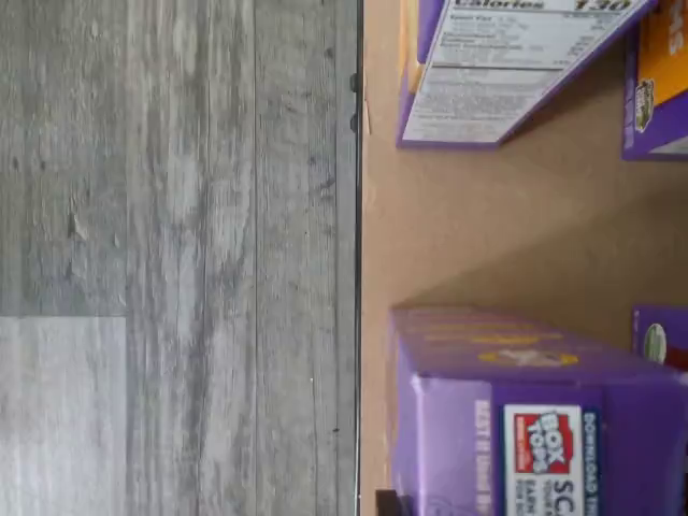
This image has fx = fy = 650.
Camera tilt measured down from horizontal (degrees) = 86°
